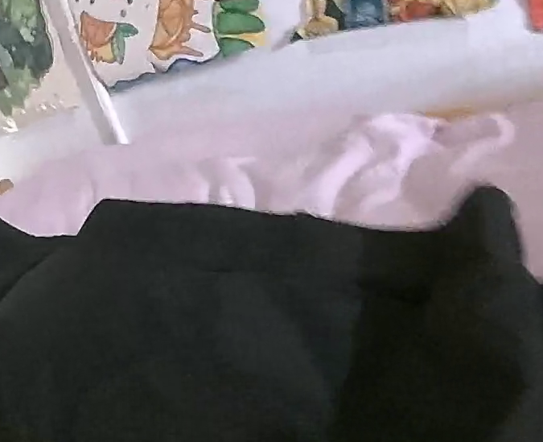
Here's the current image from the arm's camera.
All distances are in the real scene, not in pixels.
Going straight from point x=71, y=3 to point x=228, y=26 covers 24 cm.
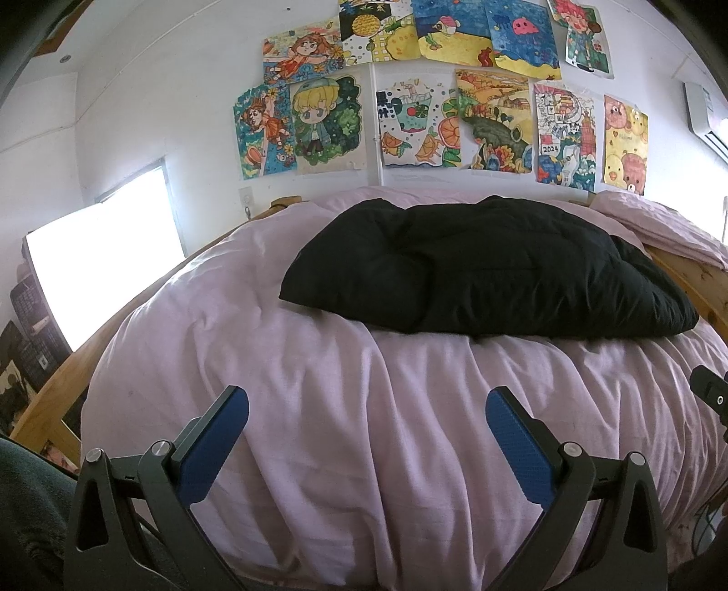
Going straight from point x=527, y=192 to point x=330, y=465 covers 100 cm.
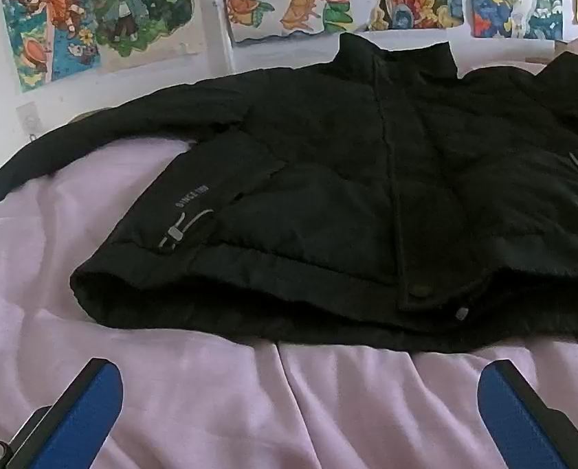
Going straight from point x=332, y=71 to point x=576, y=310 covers 63 cm.
